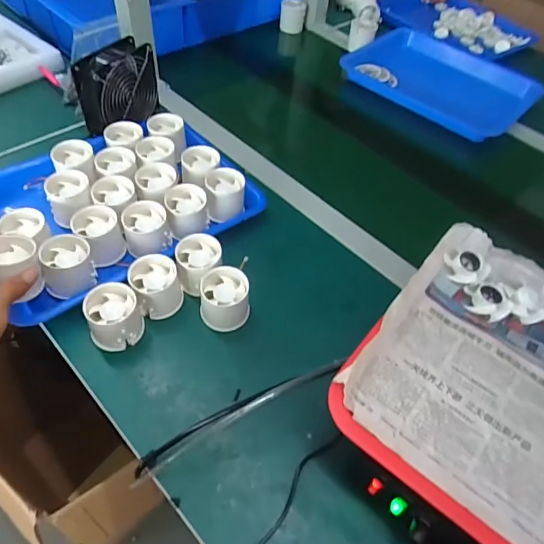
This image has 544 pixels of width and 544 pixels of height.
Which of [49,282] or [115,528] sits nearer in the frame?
[49,282]

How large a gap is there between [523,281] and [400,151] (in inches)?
18.95

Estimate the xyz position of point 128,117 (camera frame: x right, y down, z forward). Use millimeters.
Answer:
(-215, -232, 659)

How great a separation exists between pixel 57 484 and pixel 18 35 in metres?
0.99

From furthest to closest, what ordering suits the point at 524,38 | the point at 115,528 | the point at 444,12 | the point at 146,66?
the point at 444,12, the point at 524,38, the point at 115,528, the point at 146,66

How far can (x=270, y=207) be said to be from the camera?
24.79 inches

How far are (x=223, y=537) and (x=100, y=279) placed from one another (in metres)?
0.31

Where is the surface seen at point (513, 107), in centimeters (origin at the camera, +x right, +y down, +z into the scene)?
(44.8, -30.5, 81.6)

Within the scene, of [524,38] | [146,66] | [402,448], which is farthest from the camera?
[524,38]

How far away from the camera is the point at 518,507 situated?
1.075ft

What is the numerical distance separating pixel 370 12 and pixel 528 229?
2.101 feet

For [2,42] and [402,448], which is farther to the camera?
[2,42]

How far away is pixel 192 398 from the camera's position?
0.45 meters

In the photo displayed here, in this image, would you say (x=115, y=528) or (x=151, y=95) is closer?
(x=151, y=95)

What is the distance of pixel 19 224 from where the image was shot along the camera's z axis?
1.671ft

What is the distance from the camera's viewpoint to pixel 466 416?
1.208ft

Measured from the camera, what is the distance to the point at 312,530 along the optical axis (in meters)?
0.39

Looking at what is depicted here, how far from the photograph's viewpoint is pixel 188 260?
0.51 meters

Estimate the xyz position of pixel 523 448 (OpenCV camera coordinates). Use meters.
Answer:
(0.201, 0.141, 0.352)

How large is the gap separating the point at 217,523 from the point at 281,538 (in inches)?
2.21

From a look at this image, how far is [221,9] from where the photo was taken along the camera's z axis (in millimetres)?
887

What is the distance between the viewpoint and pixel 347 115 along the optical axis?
976mm

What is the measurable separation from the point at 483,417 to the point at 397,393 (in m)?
0.07
